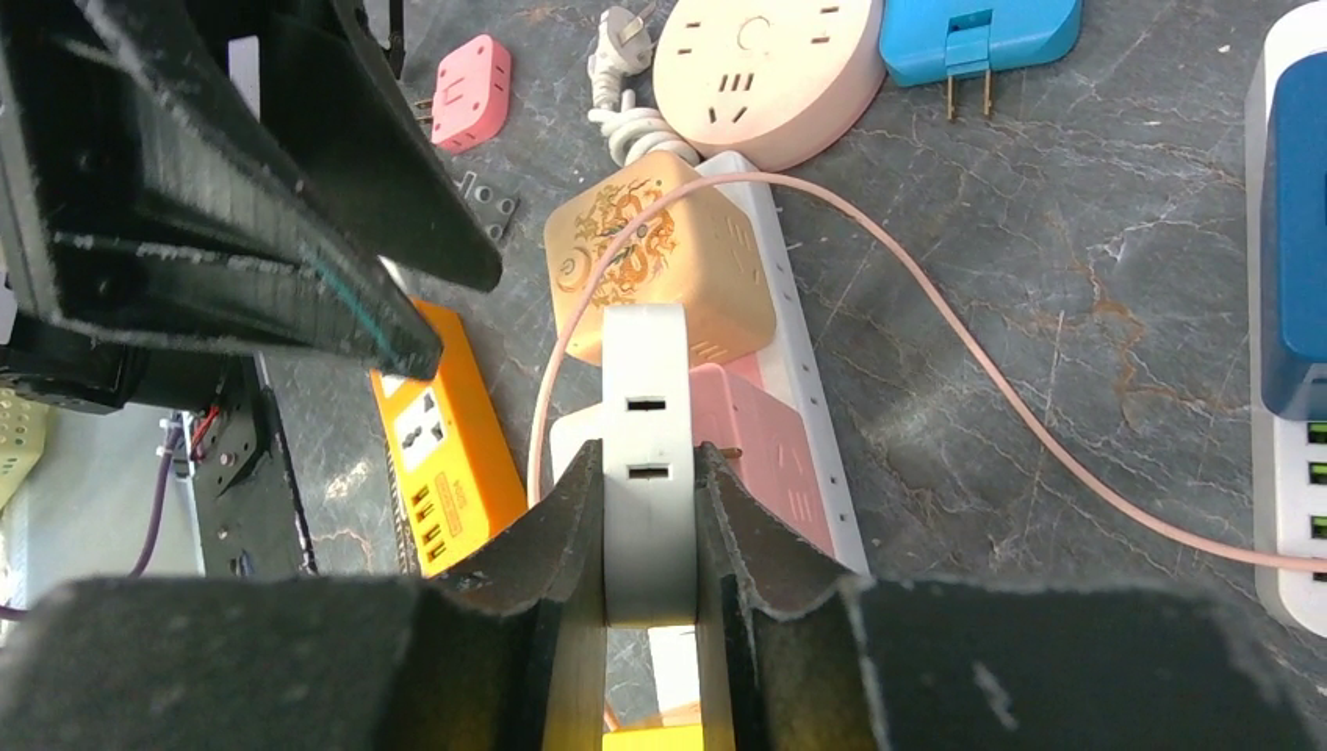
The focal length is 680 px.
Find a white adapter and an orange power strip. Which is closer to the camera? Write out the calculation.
White adapter: at (767, 66), depth ~ 27.1 cm
Orange power strip: at (457, 481), depth ~ 32.0 cm
Compare the depths: 27.1 < 32.0
Answer: white adapter
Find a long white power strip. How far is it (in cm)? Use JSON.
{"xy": [1287, 449], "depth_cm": 15.8}
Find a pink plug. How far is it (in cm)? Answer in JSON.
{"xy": [471, 97], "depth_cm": 40.9}
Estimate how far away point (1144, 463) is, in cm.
19.8
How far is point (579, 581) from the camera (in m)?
0.087
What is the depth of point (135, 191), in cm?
14.7
